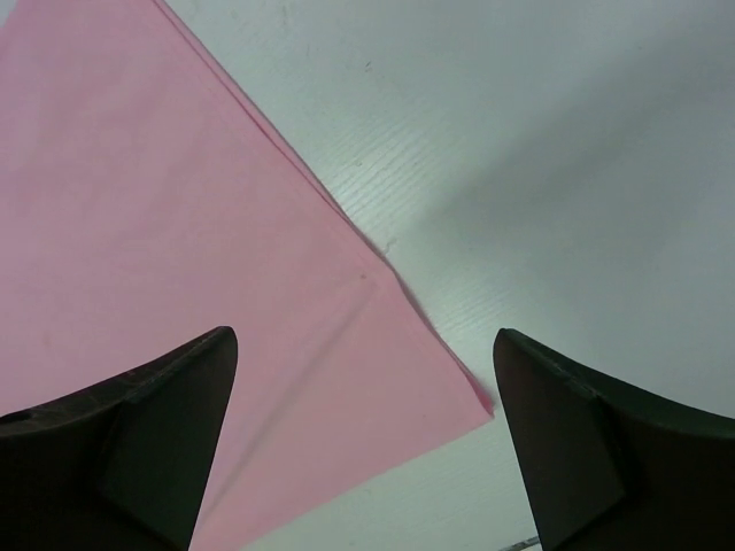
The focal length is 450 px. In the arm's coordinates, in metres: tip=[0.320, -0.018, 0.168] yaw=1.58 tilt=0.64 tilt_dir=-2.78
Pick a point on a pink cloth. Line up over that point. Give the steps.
Pink cloth: at (162, 217)
Where the gripper would land: (421, 237)
Offset right in the picture: about -0.202 m
Offset up in the picture: about 0.006 m
Picture right, in the arm's axes = (cos(yaw), sin(yaw)) = (cos(1.58), sin(1.58)) = (-0.009, 1.000)
Picture up, in the arm's axes = (-sin(yaw), cos(yaw)) = (-1.000, -0.009)
Move = offset right * picture right + offset up * picture up = -0.202 * (-0.009, 1.000) + 0.006 * (-1.000, -0.009) = (-0.004, -0.202) m
New position = tip + move = (0.320, -0.018) + (-0.004, -0.202) = (0.316, -0.220) m
Length of the move = sqrt((-0.004)^2 + (-0.202)^2) = 0.202 m
Already lined up (within 0.02 m)? 0.202 >= 0.02, so no
